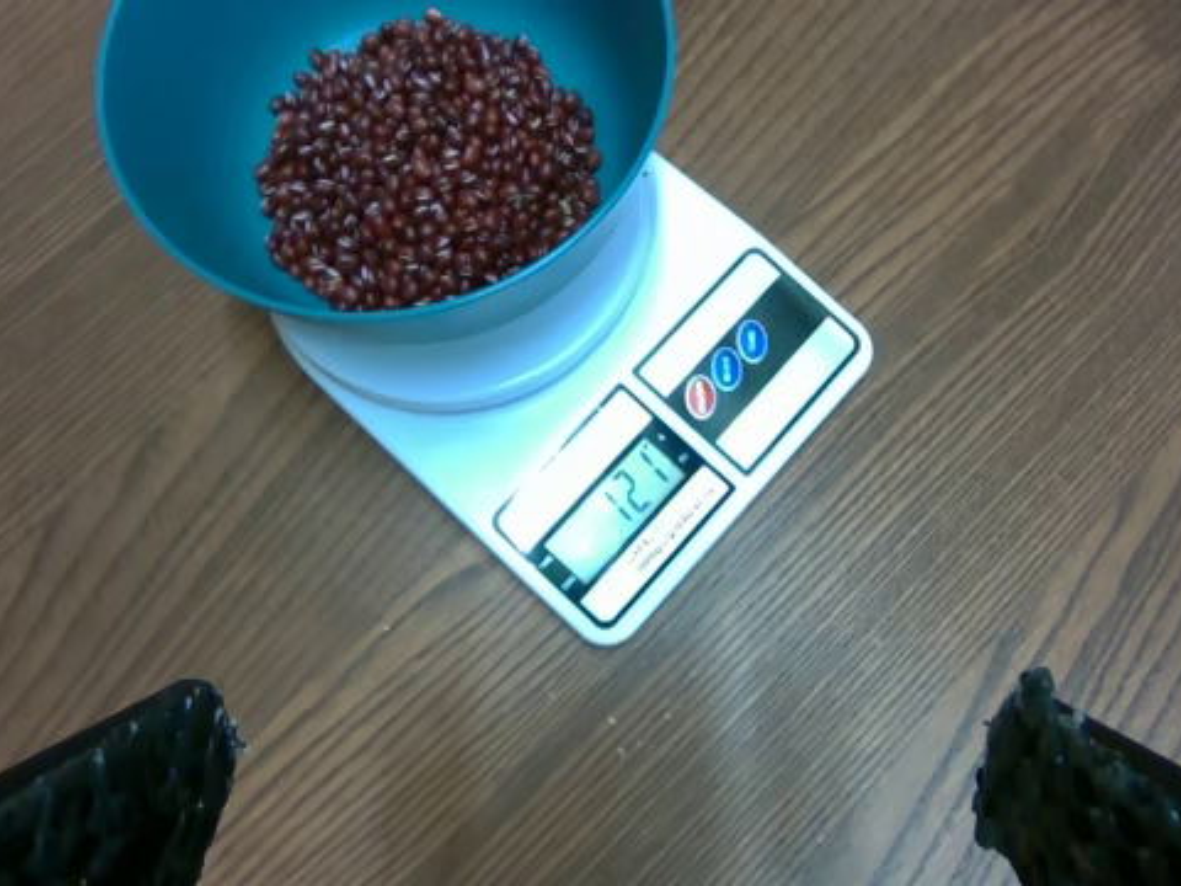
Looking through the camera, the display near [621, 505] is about 27.8 cm away.
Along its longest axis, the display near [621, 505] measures 5.1 cm.
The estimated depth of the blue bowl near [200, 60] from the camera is 26.0 cm.
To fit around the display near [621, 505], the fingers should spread 2.1 cm.
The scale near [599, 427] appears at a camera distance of 28.2 cm.
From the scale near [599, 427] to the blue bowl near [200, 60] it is 17.8 cm.
